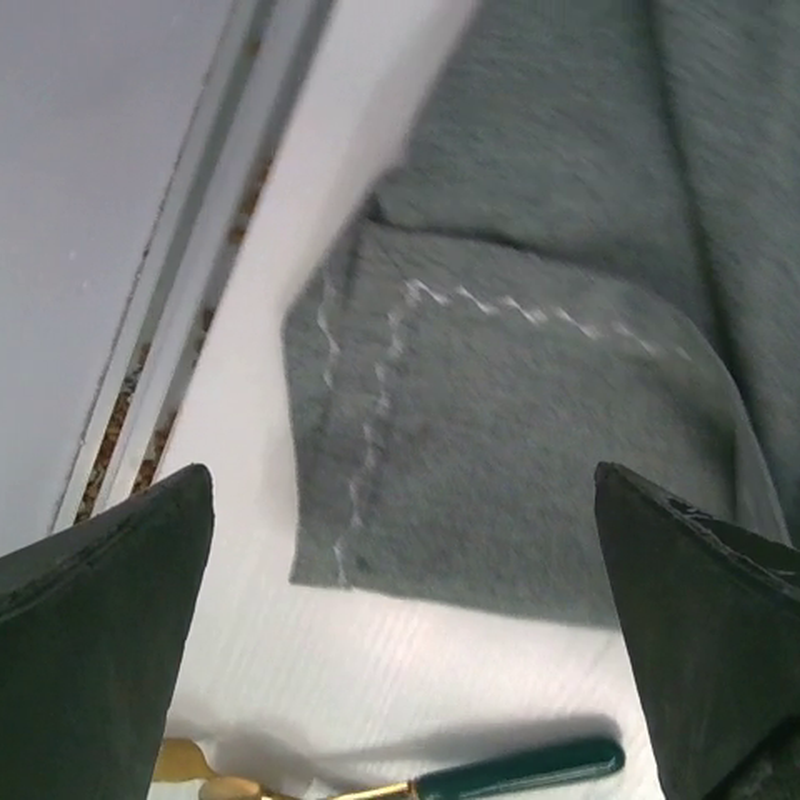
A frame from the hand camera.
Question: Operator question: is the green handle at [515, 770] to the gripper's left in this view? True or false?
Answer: false

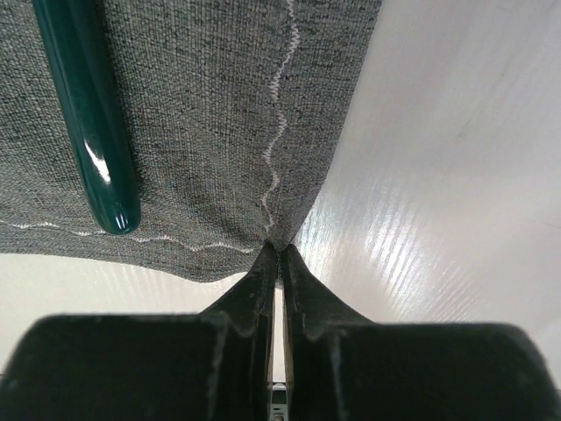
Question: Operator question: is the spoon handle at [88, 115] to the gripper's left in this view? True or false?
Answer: true

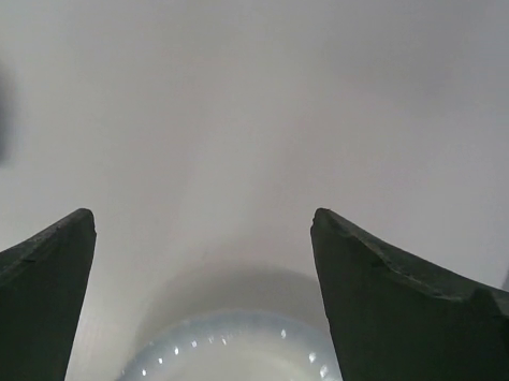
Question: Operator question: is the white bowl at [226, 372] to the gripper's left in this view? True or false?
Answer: false

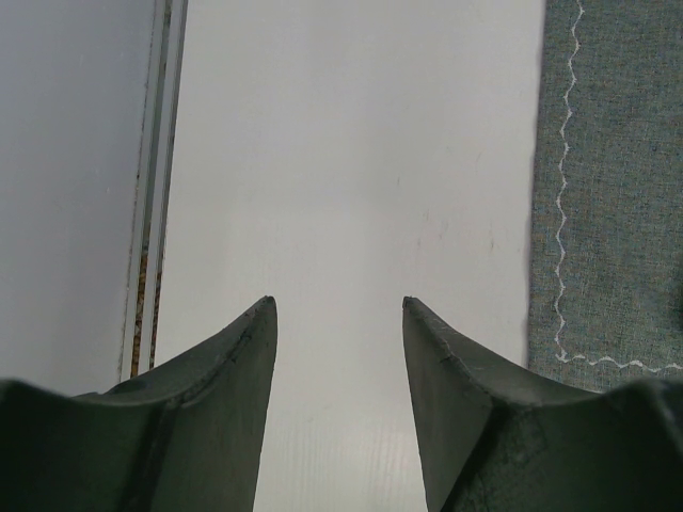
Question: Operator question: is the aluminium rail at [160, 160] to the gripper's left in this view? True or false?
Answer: true

